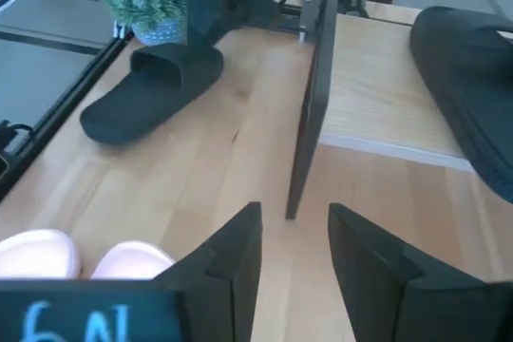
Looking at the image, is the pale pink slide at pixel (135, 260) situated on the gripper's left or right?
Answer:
Left
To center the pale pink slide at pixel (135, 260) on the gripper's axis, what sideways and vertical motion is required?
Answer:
136 millimetres left, 123 millimetres down
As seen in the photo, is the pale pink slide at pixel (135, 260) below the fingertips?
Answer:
Yes
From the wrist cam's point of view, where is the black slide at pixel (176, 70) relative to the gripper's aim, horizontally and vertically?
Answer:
151 millimetres left, 33 millimetres up
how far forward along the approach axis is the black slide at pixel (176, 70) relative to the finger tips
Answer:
384 millimetres
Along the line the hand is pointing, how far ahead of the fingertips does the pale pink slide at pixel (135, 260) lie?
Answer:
141 millimetres
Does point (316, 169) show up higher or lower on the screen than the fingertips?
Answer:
Higher
